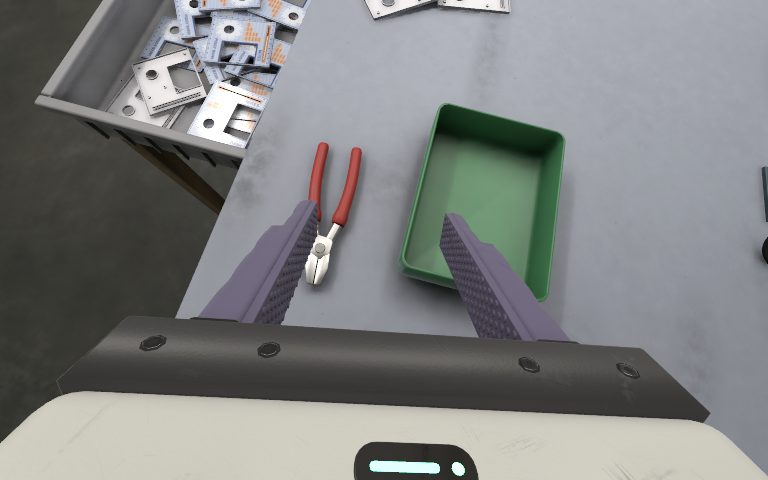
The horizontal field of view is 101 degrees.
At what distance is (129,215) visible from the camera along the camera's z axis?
1118mm

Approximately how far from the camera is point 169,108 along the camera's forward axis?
520 mm

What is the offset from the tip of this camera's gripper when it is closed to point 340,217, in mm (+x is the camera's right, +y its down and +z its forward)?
(-47, -15, 151)

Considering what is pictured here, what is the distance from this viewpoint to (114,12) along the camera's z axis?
0.501 metres

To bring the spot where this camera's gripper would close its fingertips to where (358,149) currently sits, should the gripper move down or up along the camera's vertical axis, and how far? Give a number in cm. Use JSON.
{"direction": "up", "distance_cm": 9.9}

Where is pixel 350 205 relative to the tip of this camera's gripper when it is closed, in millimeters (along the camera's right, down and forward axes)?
(-36, -29, 162)

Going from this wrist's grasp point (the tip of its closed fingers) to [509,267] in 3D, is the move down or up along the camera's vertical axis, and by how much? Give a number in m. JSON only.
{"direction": "down", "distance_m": 0.023}

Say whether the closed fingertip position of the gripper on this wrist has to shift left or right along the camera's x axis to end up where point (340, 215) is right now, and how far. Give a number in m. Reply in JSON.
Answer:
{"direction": "left", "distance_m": 0.047}

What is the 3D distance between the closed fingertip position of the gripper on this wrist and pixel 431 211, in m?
0.185

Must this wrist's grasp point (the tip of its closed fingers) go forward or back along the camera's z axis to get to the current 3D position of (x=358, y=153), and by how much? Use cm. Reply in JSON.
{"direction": "forward", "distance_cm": 17.8}

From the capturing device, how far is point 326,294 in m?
0.351

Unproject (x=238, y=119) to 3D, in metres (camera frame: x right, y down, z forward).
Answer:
(-0.238, -0.197, 0.524)

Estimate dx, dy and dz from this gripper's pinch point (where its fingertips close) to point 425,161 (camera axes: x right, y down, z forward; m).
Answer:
(0.047, -0.074, 0.138)

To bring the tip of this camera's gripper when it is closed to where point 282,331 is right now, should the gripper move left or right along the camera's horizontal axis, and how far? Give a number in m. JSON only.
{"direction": "left", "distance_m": 0.022}

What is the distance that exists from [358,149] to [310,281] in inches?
6.58

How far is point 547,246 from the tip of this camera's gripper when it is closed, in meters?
0.217

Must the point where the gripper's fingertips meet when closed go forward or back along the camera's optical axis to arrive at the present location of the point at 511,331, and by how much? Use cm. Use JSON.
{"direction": "back", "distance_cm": 10.3}

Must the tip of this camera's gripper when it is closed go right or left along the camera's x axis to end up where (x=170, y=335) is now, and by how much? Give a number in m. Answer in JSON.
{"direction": "left", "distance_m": 0.045}
